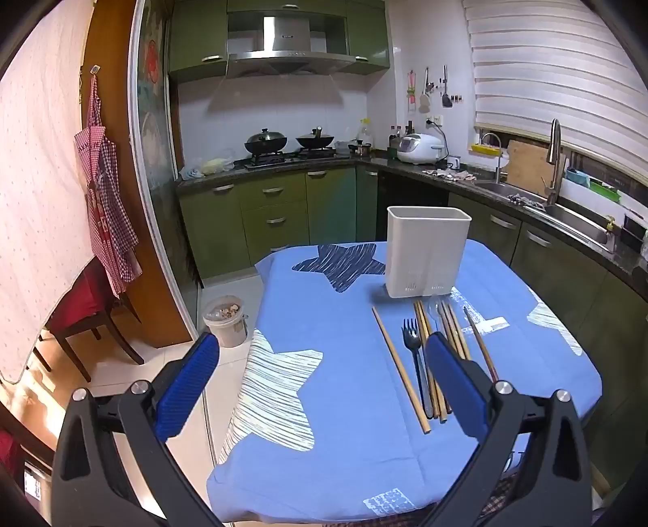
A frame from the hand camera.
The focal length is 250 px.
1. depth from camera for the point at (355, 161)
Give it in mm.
About 1717 millimetres
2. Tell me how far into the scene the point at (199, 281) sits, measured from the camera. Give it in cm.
About 175.0 centimetres
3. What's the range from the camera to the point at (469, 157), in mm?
About 1353 millimetres
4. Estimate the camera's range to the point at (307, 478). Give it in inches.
About 7.5 inches
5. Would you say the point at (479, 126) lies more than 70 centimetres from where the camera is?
Yes
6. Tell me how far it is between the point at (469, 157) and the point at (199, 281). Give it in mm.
About 2145 millimetres
